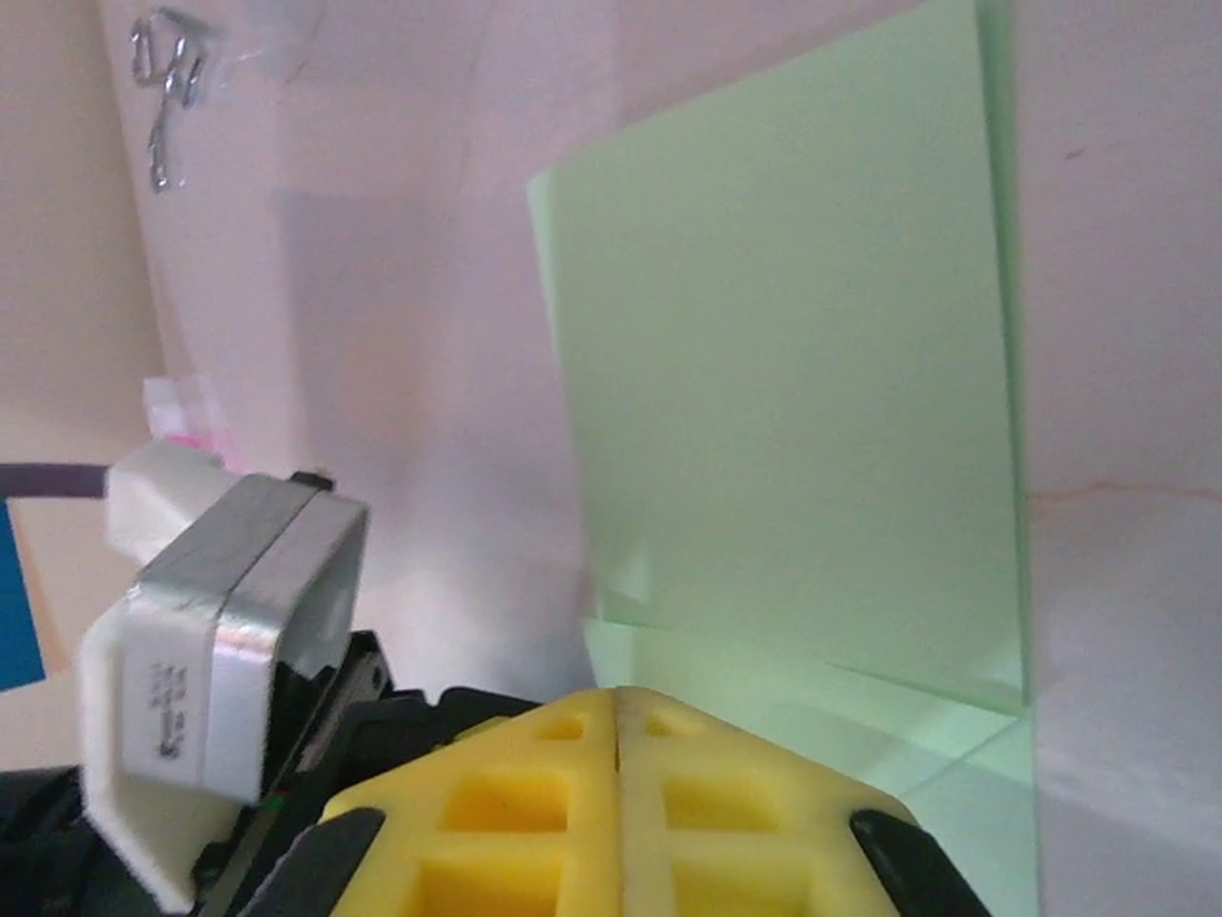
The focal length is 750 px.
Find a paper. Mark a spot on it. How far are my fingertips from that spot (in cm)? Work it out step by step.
Where the fingertips would meet: at (618, 727), depth ≈ 9.4 cm
Paper: at (783, 383), depth ≈ 13.1 cm
Ahead = object depth − fingertip depth = 13.1 − 9.4 = 3.7 cm
Right of the fingertips ≈ 2.9 cm
Down from the fingertips ≈ -4.7 cm
Total distance = √(ahead² + right² + down²) = √(3.7² + 2.9² + (-4.7)²) = 6.6 cm
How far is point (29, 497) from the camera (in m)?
0.612
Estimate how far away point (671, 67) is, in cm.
13.9
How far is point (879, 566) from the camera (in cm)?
12.2
